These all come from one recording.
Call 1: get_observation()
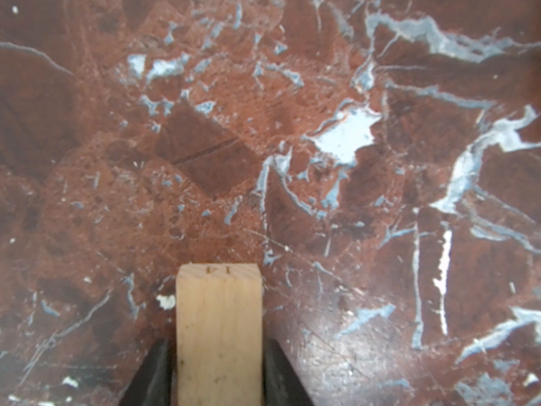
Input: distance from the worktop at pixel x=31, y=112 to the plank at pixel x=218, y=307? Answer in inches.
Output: 3.3
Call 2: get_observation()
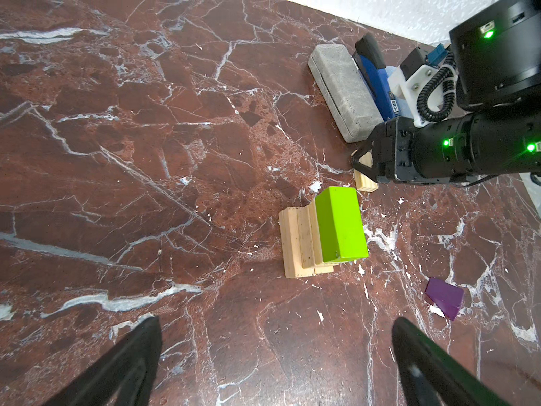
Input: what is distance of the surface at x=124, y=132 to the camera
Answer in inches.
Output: 10.6
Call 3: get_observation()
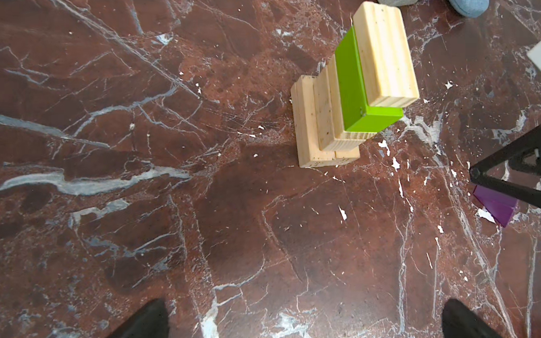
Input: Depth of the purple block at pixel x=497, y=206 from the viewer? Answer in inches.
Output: 11.1
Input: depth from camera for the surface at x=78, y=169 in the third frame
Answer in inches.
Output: 8.6
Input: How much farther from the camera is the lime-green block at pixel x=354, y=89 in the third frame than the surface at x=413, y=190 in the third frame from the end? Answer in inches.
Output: 2.7
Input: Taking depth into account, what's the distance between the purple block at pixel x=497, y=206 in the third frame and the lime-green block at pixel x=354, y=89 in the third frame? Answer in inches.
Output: 9.9
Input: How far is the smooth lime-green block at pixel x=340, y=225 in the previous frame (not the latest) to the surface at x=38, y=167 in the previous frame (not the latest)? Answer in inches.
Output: 11.7
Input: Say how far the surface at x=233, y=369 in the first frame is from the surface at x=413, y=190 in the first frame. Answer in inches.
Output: 3.0
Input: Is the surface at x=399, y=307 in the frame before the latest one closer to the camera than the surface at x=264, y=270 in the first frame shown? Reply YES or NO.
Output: NO
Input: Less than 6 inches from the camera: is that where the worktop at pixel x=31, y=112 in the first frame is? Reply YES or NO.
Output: YES
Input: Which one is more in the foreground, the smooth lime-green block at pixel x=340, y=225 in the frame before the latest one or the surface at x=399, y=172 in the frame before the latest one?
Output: smooth lime-green block at pixel x=340, y=225 in the frame before the latest one
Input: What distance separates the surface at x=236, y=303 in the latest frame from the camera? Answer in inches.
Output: 8.7
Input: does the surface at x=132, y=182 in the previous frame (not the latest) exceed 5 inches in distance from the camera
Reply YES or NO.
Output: YES
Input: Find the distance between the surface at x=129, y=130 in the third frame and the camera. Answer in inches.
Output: 9.1
